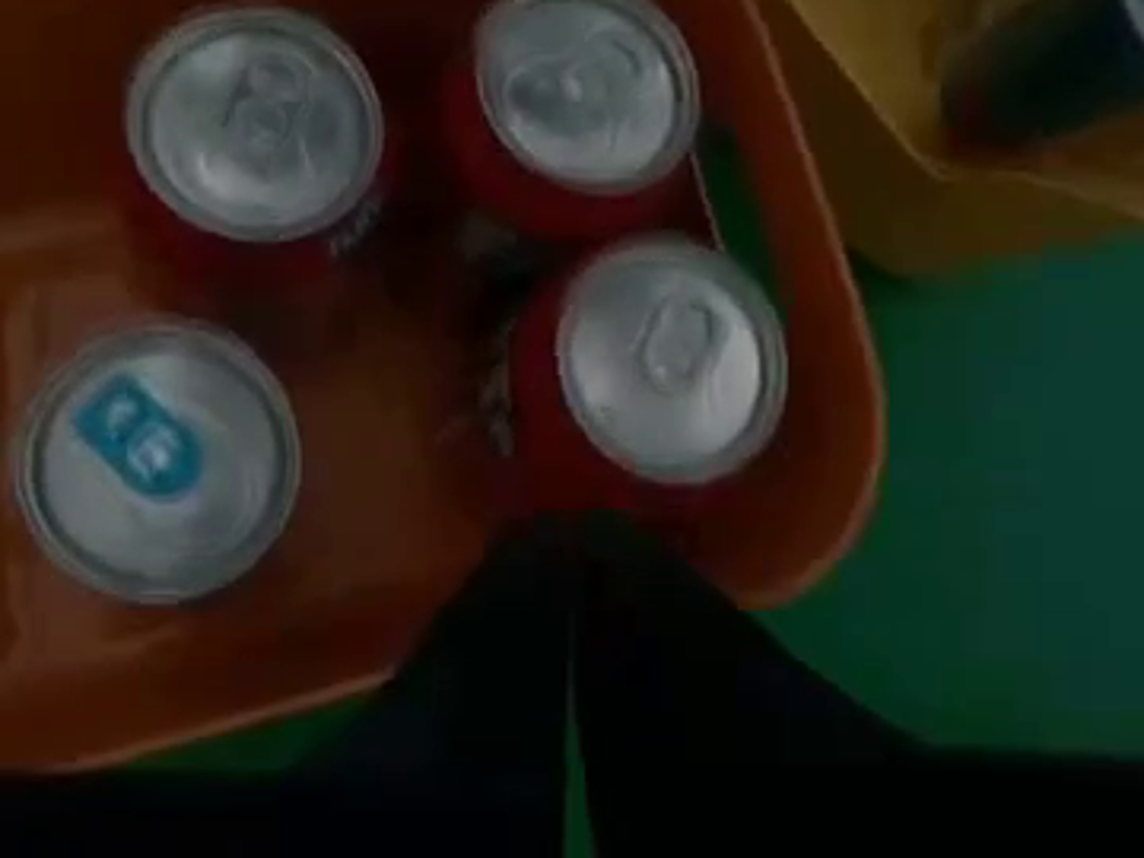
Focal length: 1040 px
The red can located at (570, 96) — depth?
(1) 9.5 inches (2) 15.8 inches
(1)
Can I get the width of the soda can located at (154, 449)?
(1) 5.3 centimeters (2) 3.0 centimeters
(1)
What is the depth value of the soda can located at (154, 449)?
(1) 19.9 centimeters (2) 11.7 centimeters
(1)
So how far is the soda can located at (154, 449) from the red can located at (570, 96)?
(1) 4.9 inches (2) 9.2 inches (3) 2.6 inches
(1)
